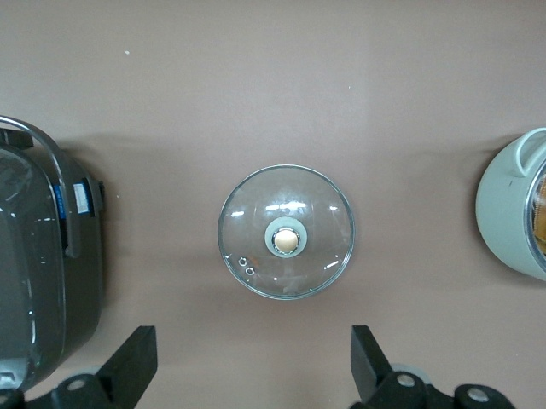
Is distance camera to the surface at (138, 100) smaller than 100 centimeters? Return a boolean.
True
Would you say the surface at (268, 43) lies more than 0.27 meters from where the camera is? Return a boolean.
True
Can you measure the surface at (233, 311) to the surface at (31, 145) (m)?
~0.409 meters.
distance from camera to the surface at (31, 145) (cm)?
~46.8 centimeters.
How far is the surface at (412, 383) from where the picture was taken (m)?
~0.101 meters.
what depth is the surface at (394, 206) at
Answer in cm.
~57.4 centimeters.
